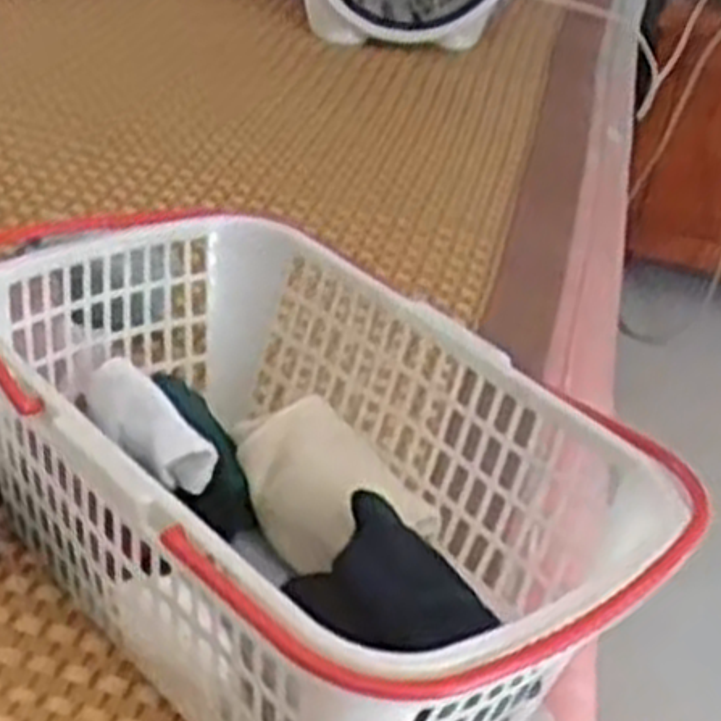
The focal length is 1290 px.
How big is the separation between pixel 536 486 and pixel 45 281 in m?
0.230

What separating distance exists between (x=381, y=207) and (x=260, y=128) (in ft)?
0.528

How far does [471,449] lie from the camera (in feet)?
1.848

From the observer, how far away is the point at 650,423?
6.360 ft

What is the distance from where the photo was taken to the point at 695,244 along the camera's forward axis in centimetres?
194.6

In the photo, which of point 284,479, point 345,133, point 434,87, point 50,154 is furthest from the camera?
point 434,87

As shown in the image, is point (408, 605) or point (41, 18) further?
point (41, 18)

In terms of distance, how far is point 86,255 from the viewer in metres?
0.578

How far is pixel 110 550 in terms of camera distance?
0.477m

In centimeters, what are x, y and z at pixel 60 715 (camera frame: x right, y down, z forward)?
(-11.3, 13.4, 48.7)

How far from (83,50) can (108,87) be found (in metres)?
0.097

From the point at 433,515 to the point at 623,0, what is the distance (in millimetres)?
1139

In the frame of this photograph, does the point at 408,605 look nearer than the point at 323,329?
Yes

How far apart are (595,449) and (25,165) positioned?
1.770 ft

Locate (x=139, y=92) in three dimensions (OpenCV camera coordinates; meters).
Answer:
(-0.183, -0.222, 1.055)

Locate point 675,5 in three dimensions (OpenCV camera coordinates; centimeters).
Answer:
(47.1, -53.3, 194.5)

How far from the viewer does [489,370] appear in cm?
54.9

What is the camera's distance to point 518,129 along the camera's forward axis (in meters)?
1.114

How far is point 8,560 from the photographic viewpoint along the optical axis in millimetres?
554

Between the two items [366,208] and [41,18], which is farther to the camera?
[41,18]

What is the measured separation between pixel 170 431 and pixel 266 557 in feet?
0.239

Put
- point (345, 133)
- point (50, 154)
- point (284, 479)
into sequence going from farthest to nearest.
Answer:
point (345, 133)
point (50, 154)
point (284, 479)

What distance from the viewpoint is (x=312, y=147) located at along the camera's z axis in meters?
1.012
